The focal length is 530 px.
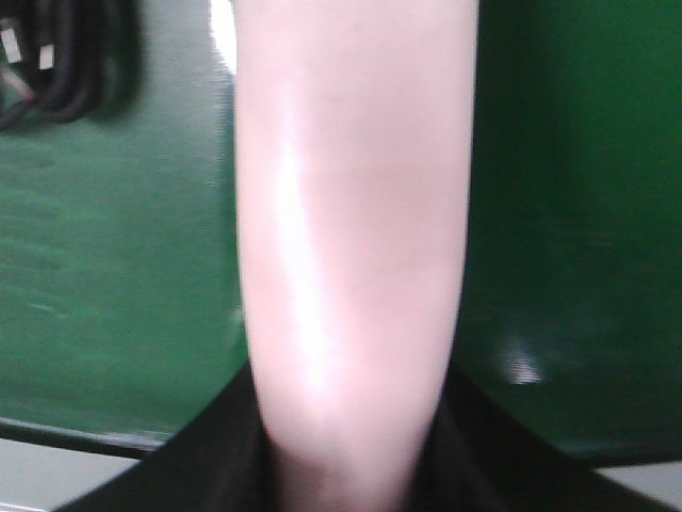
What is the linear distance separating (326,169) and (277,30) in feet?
0.067

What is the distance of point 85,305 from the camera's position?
0.674 feet

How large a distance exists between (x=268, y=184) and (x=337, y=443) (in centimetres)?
4.1

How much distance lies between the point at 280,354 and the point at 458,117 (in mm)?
47

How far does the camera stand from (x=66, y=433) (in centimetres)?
22.8

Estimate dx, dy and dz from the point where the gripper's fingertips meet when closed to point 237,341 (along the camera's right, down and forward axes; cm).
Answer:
(-4.0, 0.7, 7.6)

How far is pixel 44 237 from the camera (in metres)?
0.199

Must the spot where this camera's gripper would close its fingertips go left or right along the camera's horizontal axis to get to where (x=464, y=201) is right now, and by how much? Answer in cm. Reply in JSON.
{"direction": "right", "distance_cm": 2.0}

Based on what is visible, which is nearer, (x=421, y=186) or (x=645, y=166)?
(x=421, y=186)

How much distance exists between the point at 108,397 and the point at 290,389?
165 mm

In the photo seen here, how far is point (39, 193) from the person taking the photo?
19.4 cm

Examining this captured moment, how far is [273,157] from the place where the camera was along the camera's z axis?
8.0cm

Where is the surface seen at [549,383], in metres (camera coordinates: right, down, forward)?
(0.076, 0.053, 0.197)

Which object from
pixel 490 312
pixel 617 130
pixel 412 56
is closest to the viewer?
pixel 412 56

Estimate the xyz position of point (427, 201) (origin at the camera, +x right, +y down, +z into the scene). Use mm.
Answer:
(13, -6, 82)

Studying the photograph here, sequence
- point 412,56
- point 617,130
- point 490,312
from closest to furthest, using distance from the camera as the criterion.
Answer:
point 412,56
point 617,130
point 490,312

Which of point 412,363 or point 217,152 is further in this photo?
point 217,152

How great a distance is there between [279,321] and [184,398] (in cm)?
14.6

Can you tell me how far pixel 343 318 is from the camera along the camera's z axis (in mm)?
82

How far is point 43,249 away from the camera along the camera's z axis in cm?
20.1

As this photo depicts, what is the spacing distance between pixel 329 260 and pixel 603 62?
0.419 ft

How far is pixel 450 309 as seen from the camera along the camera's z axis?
0.090m

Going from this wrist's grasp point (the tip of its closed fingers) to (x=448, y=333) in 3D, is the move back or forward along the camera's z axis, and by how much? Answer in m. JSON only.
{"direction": "back", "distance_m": 0.031}

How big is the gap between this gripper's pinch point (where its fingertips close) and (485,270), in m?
0.085

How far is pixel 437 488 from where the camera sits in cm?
6.3

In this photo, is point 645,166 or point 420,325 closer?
point 420,325

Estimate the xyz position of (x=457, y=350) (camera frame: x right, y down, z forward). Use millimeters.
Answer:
(38, 37, 177)
